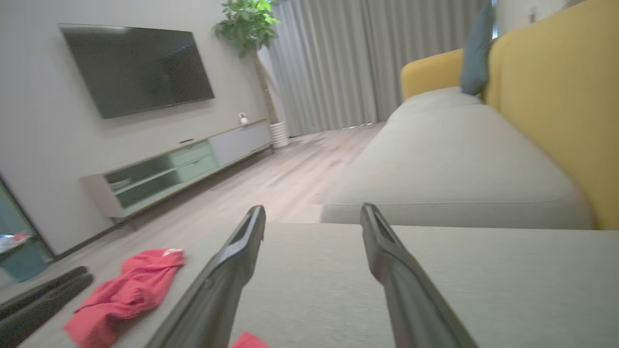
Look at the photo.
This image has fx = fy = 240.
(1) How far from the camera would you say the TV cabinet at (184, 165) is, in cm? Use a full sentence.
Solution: The TV cabinet at (184, 165) sits 222.3 centimeters from the camera.
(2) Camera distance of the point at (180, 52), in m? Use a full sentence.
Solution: In camera coordinates, the point at (180, 52) has a depth of 2.411 meters.
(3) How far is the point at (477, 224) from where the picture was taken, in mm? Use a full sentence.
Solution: The distance between the lens and the point at (477, 224) is 470 millimeters.
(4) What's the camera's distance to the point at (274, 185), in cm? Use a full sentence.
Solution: From the lens, the point at (274, 185) is about 203.4 centimeters away.
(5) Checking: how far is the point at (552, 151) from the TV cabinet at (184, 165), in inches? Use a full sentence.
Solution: The distance from the point at (552, 151) to the TV cabinet at (184, 165) is 96.1 inches.
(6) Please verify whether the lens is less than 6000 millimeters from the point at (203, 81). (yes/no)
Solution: Yes.
